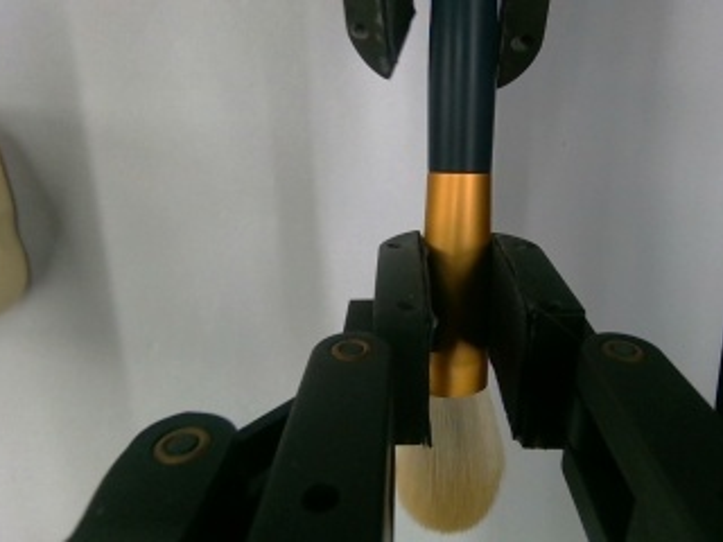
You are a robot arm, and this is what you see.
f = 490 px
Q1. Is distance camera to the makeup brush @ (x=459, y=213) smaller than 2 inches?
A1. No.

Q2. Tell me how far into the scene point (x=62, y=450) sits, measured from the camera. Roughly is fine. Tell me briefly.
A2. Roughly 9 inches from the viewpoint.

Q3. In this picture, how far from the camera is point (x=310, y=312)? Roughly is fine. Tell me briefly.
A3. About 8 inches.

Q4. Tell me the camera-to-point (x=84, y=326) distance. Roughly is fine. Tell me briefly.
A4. Approximately 9 inches.

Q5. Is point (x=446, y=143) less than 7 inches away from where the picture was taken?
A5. Yes.

